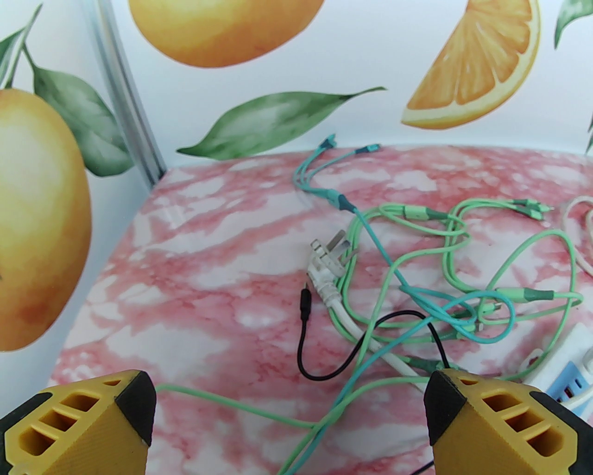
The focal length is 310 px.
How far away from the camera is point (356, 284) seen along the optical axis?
22.8cm

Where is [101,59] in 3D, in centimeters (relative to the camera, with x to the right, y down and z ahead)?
(-26.7, -25.7, 32.7)

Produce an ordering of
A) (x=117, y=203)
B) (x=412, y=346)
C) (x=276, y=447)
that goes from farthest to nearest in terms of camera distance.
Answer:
(x=117, y=203) → (x=412, y=346) → (x=276, y=447)

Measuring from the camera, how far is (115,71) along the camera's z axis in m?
0.346

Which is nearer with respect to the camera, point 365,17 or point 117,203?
point 365,17

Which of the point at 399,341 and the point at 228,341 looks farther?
the point at 228,341

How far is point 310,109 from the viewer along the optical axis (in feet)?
1.291

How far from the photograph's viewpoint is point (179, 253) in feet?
0.957

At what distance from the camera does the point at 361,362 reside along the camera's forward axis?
0.175 metres

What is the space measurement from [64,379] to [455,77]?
0.551 m

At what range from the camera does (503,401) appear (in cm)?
6.4

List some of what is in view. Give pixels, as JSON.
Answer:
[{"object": "power strip", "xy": [576, 345]}]

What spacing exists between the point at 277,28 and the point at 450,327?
1.206 ft

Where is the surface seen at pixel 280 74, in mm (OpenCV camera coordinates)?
(-9, -211, 364)

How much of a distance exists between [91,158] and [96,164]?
12mm

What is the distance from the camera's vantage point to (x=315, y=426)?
0.513 feet

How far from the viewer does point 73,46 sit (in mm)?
274

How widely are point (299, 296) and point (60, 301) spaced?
0.933 feet
